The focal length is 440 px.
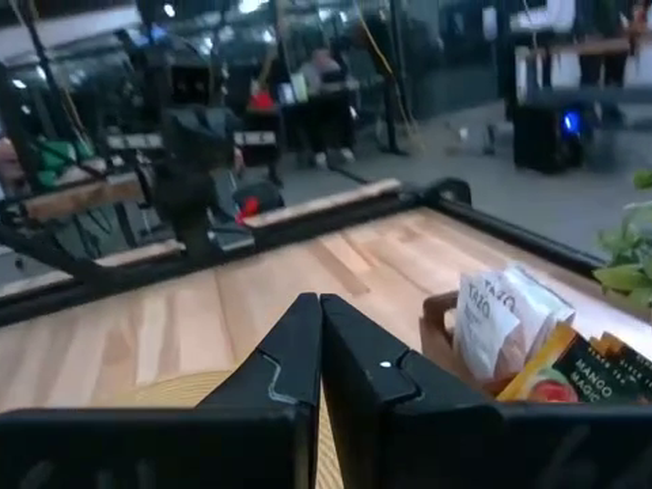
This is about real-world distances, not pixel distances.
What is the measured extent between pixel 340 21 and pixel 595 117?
248.7cm

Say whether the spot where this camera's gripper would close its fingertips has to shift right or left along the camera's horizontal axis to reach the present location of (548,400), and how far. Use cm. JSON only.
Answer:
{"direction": "right", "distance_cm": 11.9}

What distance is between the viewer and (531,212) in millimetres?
2893

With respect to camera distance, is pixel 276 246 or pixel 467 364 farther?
pixel 276 246

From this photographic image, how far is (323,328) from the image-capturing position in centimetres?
8.8

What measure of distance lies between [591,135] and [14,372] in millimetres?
3999

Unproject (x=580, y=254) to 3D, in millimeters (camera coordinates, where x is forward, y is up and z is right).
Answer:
(477, -10, 260)

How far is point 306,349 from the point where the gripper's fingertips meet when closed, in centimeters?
3.5

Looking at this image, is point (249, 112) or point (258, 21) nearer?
point (249, 112)

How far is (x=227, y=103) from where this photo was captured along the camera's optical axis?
0.461 meters

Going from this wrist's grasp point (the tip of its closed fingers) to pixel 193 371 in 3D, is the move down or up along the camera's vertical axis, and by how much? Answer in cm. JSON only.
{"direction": "down", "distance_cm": 10.5}

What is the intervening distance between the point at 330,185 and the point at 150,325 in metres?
3.763

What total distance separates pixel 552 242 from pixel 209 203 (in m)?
0.441

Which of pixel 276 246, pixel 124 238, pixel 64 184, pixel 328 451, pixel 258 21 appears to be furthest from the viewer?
pixel 258 21

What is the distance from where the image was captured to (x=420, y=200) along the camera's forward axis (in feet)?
2.389

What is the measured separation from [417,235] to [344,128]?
4473mm

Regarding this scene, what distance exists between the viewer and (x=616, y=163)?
338.3cm

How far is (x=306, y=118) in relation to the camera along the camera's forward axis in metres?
4.830

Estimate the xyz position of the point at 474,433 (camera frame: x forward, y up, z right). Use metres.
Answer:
(0.042, -0.017, 0.014)

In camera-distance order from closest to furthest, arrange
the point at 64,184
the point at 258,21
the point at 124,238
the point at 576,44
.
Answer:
the point at 64,184 < the point at 124,238 < the point at 576,44 < the point at 258,21

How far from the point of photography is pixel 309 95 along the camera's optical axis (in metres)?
4.604

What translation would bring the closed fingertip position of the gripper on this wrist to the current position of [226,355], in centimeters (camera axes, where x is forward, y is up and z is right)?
(32.5, -9.3, -10.0)

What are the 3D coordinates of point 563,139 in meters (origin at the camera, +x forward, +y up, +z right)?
(3.450, 0.789, 1.761)

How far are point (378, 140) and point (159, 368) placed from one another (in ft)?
16.214

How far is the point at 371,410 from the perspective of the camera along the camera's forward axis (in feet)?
0.227

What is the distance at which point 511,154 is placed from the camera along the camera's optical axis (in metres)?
4.198

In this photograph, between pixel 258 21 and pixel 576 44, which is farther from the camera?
pixel 258 21
